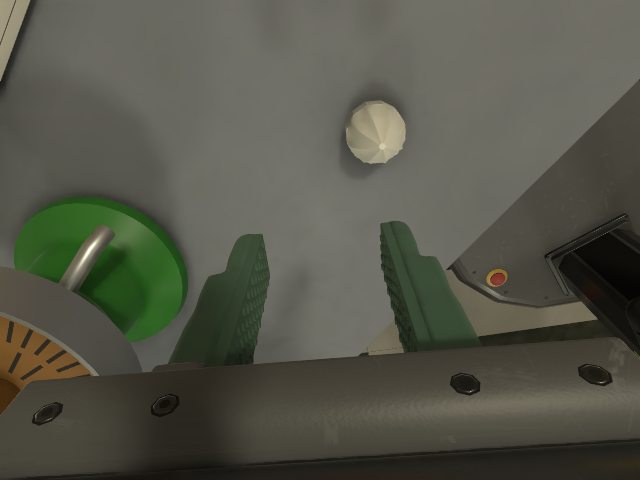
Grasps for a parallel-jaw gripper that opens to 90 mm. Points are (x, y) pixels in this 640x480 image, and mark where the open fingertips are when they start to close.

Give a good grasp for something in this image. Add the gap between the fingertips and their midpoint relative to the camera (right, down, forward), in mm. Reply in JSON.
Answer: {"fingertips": [[343, 84], [399, 175]], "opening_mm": 68, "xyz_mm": [34, -68, 261]}

